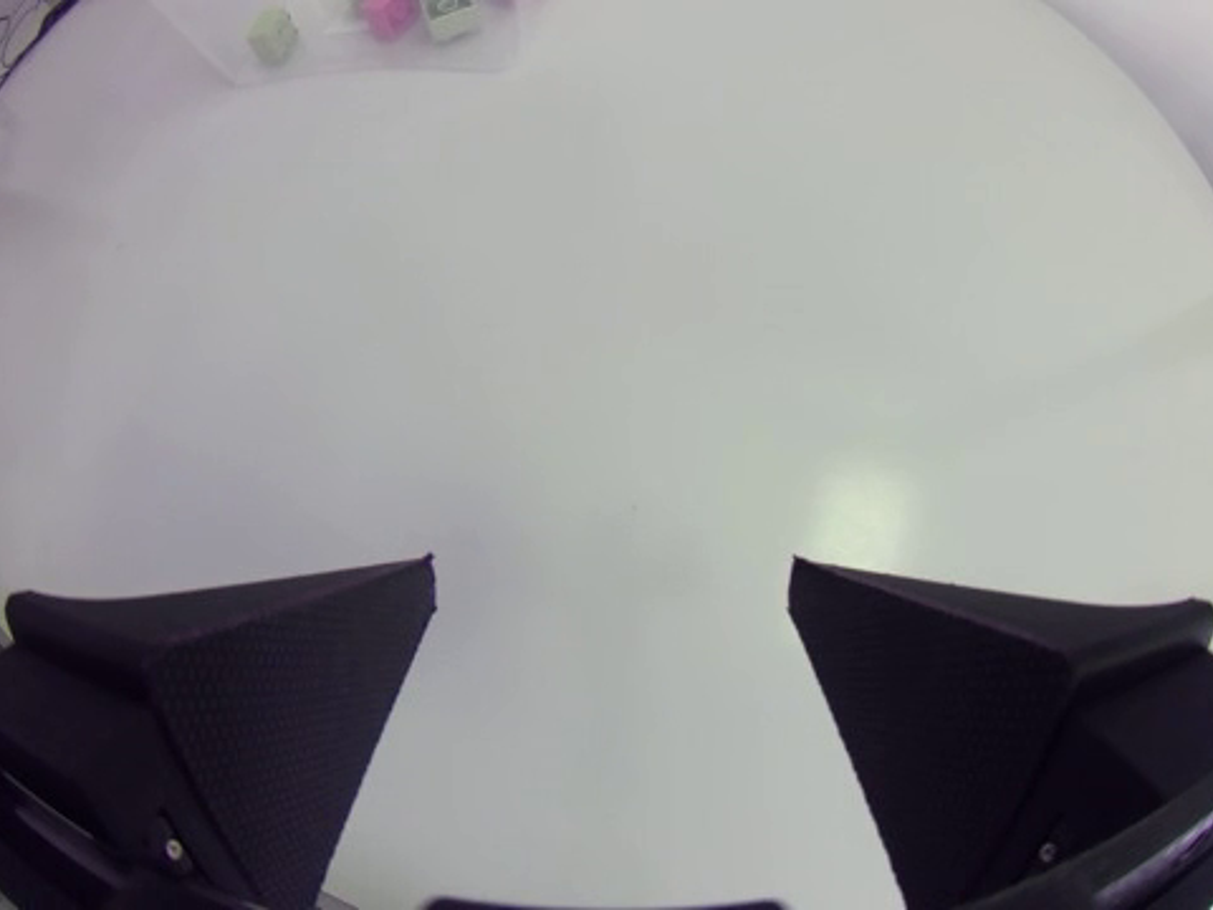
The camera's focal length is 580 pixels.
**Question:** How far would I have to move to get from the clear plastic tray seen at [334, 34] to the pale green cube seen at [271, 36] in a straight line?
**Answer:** 48 mm

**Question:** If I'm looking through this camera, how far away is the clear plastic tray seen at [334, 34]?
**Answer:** 259 mm

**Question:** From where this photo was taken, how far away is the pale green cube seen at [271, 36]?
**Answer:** 253 mm

